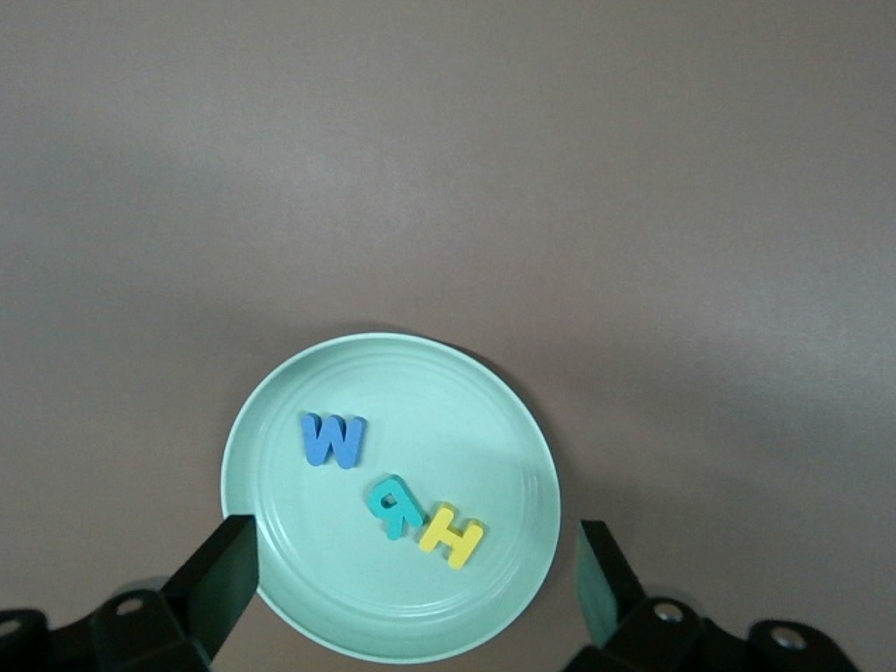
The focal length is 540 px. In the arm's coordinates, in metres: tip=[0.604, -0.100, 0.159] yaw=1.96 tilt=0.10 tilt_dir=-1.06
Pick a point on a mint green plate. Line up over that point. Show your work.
Mint green plate: at (450, 427)
Where the gripper would land: (462, 419)
Offset right in the image: about -0.007 m
Offset up in the image: about -0.005 m
Image right, in the arm's axes = (cos(yaw), sin(yaw)) = (cos(1.96), sin(1.96)) = (-0.379, 0.925)
Image up, in the arm's axes = (-sin(yaw), cos(yaw)) = (-0.925, -0.379)
Move = offset right * image right + offset up * image up = -0.007 * (-0.379, 0.925) + (-0.005) * (-0.925, -0.379) = (0.007, -0.005) m
Goal = tip + move = (0.604, -0.100) + (0.007, -0.005) = (0.611, -0.105) m
Length of the move = sqrt(0.007^2 + (-0.005)^2) = 0.009 m
Lined up already (within 0.02 m)? 0.009 < 0.02, so yes
